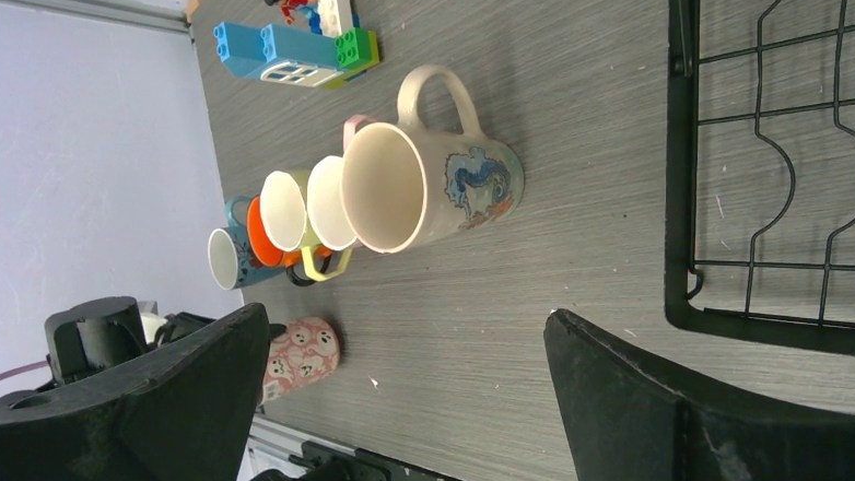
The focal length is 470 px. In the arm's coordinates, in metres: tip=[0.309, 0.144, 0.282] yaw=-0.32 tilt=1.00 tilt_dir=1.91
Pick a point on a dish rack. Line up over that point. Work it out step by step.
Dish rack: pixel (811, 331)
Going straight down, the gripper lands at: (666, 245)
Error right in the image ≈ 0.089 m
Error up in the image ≈ -0.038 m
Image right, in the arm's axes = (cos(yaw), sin(yaw)) = (cos(-0.32), sin(-0.32)) = (0.949, -0.315)
Image up, in the arm's axes = (-sin(yaw), cos(yaw)) = (0.315, 0.949)
Move = error right × image right + error up × image up = 0.089 × (0.949, -0.315) + (-0.038) × (0.315, 0.949) = (0.072, -0.064) m
Goal = tip + move = (0.309, 0.144) + (0.072, -0.064) = (0.381, 0.080) m
Length of the move = √(0.072² + (-0.064)²) = 0.096 m
Already lined up (within 0.02 m)? 0.096 ≥ 0.02, so no
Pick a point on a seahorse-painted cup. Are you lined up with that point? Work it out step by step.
Seahorse-painted cup: pixel (432, 183)
Going straight down, the gripper lands at: (666, 245)
Error right in the image ≈ -0.109 m
Error up in the image ≈ 0.044 m
Image right, in the arm's axes = (cos(yaw), sin(yaw)) = (cos(-0.32), sin(-0.32)) = (0.949, -0.315)
Image up, in the arm's axes = (-sin(yaw), cos(yaw)) = (0.315, 0.949)
Move = error right × image right + error up × image up = -0.109 × (0.949, -0.315) + 0.044 × (0.315, 0.949) = (-0.090, 0.076) m
Goal = tip + move = (0.309, 0.144) + (-0.090, 0.076) = (0.219, 0.220) m
Length of the move = √((-0.090)² + 0.076²) = 0.118 m
Lined up (within 0.02 m)? 0.118 ≥ 0.02, so no
